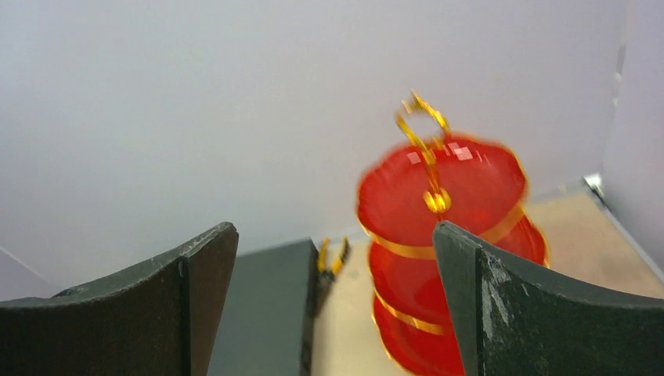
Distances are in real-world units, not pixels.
Pixel (334, 153) lies at a distance from pixel (519, 262) of about nineteen inches.
The 3D distance between pixel (421, 199) and pixel (252, 264) comes to sixteen inches.
The distance from the camera to pixel (461, 44) is eighteen inches.
Between pixel (334, 153) and pixel (611, 303), the more distant from the lens is pixel (334, 153).
